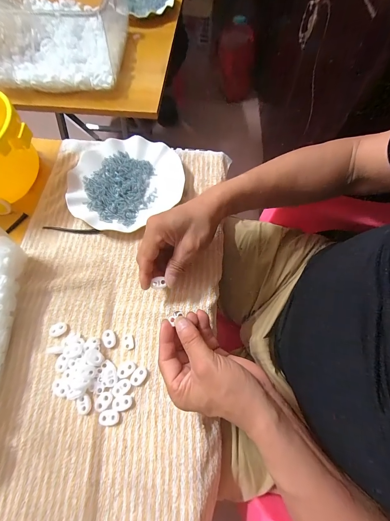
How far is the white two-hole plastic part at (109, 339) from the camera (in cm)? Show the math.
Edge pixels: (108, 329), (108, 348)
Real size ≈ 2.5 cm
Apparent size = 348 - 329 = 19 px
Focal length ≈ 250 px
Depth = focal length · real size / apparent size = 250 · 2.5 / 19 = 32.9 cm
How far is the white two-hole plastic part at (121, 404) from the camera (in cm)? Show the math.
Edge pixels: (112, 403), (132, 403)
Real size ≈ 2.4 cm
Apparent size = 132 - 112 = 20 px
Depth = focal length · real size / apparent size = 250 · 2.4 / 20 = 30.0 cm
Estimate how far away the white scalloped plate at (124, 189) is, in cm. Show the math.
Edge pixels: (67, 182), (185, 182)
Real size ≈ 19.6 cm
Apparent size = 185 - 67 = 118 px
Depth = focal length · real size / apparent size = 250 · 19.6 / 118 = 41.5 cm
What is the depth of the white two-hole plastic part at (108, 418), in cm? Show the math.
Edge pixels: (98, 417), (119, 417)
Real size ≈ 2.4 cm
Apparent size = 119 - 98 = 21 px
Depth = focal length · real size / apparent size = 250 · 2.4 / 21 = 28.6 cm
